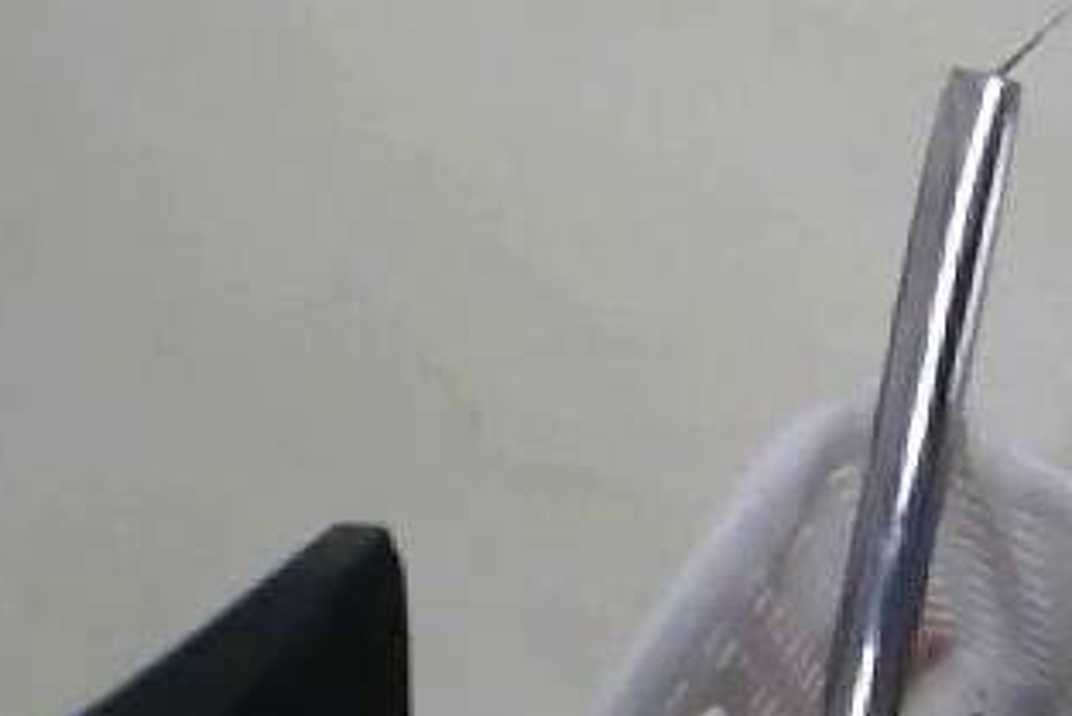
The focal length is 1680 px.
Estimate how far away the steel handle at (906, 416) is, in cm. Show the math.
True size ≈ 1.1 cm
Opposite edges: (873, 409), (957, 427)
Size in the image = √((957 − 873)² + (427 − 409)²) = 86 px
Distance = focal length × true size / size in the image = 1680 × 1.1 / 86 = 21.5 cm
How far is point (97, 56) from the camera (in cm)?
40.4
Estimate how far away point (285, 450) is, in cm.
34.8
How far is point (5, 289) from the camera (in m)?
0.378
